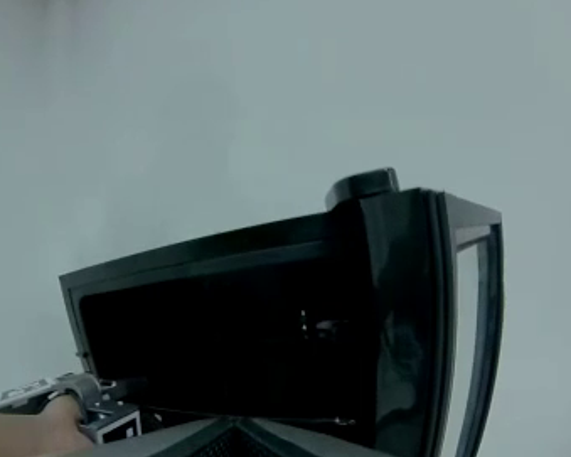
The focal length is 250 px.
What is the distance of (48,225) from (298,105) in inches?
35.73

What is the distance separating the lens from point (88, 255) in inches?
28.96

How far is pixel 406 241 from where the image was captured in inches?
5.22

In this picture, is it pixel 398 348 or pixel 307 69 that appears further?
pixel 307 69

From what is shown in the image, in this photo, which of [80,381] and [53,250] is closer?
[80,381]

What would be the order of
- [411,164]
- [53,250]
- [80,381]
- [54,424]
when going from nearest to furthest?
1. [54,424]
2. [80,381]
3. [411,164]
4. [53,250]

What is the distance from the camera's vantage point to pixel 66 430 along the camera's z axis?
0.363 ft

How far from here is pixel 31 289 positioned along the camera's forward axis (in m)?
0.584

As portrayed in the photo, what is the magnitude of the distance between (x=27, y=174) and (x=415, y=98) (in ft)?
3.874

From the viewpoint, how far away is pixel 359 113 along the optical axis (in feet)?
1.856

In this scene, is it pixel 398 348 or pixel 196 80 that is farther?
pixel 196 80

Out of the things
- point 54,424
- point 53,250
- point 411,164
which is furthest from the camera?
point 53,250

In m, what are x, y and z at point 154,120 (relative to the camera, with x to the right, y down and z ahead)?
(-0.361, -0.330, 0.685)

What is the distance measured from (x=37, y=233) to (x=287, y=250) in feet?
3.186

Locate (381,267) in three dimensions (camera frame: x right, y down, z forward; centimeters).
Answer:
(5.4, 2.0, 14.1)

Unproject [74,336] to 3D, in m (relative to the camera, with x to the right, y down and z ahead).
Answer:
(-0.276, 0.126, 0.243)

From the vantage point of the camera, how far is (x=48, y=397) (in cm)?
13.4

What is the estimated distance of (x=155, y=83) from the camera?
0.687 meters

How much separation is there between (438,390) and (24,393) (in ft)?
1.089

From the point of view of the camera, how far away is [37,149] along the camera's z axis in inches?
28.42

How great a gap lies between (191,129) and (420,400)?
2.383 feet

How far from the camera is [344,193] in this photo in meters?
0.159

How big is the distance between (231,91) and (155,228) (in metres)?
0.417
